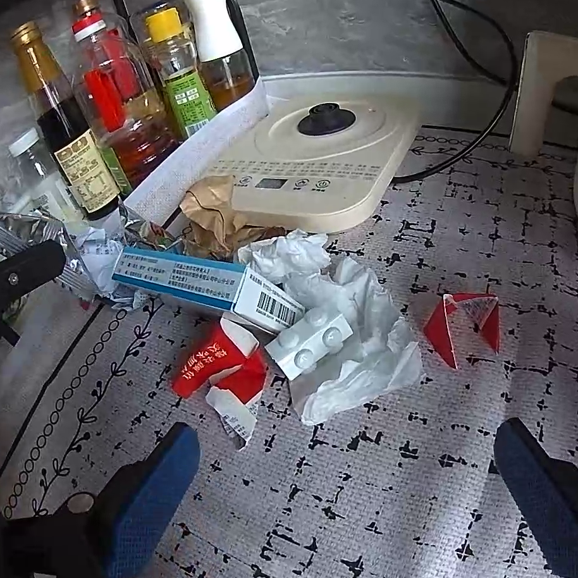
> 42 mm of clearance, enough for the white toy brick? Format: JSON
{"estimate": true}
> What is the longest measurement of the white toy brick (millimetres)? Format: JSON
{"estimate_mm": 42}
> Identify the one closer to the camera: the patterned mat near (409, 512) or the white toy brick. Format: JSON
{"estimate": "patterned mat"}
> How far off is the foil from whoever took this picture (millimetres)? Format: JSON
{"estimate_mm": 139}
